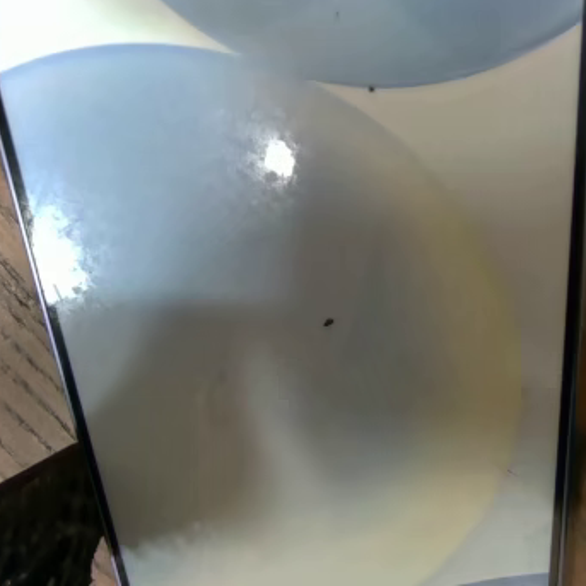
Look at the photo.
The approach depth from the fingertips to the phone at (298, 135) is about 0.007 m.
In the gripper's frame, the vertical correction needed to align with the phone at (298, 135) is 0.056 m up.
